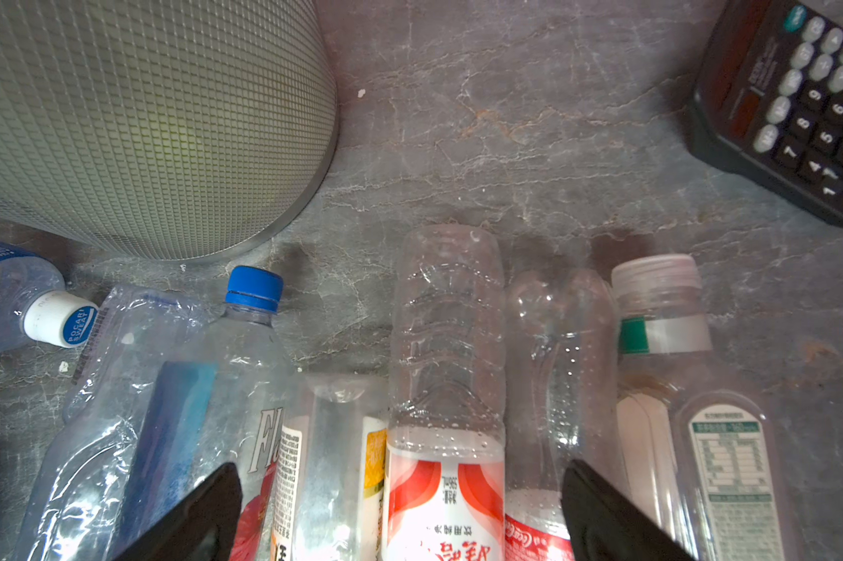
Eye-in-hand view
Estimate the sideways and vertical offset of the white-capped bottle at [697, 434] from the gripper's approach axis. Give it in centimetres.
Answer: You'd move 13.8cm right and 3.6cm down.
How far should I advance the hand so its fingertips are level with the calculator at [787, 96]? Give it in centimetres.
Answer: 18.7cm along the approach axis.
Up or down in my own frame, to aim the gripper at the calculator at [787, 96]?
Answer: The gripper should go up.
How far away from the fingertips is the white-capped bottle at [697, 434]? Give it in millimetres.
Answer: Around 151mm to the white-capped bottle at [697, 434].
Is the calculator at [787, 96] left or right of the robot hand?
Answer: My answer: right.
